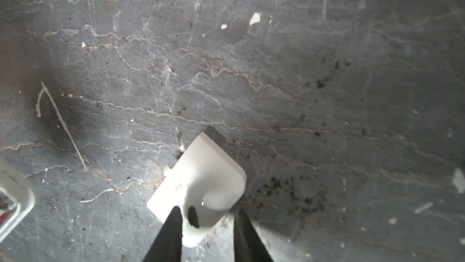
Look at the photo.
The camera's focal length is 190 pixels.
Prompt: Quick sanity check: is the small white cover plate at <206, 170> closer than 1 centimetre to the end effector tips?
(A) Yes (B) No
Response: B

